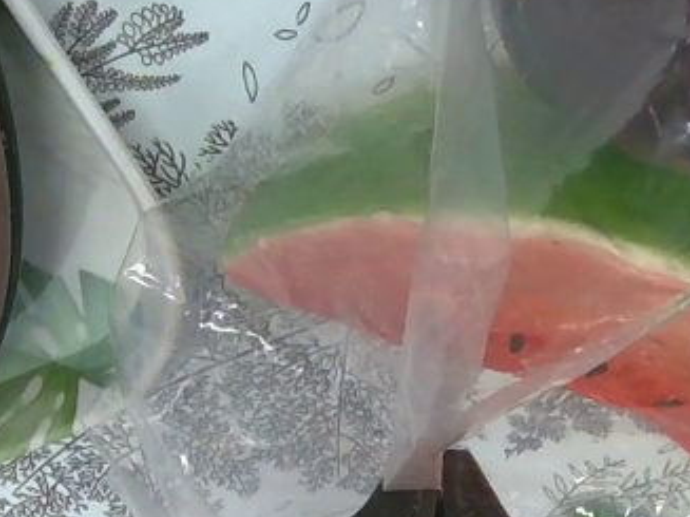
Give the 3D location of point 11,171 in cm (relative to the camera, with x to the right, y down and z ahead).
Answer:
(-5.6, -1.4, 15.0)

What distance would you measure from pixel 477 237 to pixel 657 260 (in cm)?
3.1

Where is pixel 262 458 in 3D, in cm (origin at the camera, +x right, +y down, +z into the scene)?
(-2.1, 5.1, 21.1)

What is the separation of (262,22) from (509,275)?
0.218 feet

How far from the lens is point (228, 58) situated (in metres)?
0.17

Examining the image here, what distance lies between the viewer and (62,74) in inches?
5.85

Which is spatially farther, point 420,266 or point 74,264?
point 74,264

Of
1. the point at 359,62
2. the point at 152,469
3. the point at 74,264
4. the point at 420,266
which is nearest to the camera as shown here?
the point at 420,266

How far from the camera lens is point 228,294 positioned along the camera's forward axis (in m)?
0.18

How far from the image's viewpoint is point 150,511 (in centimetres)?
22.5

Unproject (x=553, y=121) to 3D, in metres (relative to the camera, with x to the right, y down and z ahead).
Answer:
(0.036, -0.023, 0.142)

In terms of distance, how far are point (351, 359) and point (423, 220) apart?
0.06m

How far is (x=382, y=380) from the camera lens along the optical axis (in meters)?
0.19

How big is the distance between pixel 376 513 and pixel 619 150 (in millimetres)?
74

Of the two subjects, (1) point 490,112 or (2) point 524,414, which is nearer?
(1) point 490,112

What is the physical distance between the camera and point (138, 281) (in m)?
0.19

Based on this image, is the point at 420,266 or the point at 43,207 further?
the point at 43,207

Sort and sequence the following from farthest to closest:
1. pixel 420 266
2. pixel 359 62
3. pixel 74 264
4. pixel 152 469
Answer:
pixel 152 469
pixel 74 264
pixel 359 62
pixel 420 266

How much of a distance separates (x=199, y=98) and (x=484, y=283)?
0.07 meters

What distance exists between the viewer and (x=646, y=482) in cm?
20.5

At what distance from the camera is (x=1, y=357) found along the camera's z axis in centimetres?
20.0

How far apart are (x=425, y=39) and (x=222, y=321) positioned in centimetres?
7.6

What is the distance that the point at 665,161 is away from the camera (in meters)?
0.14
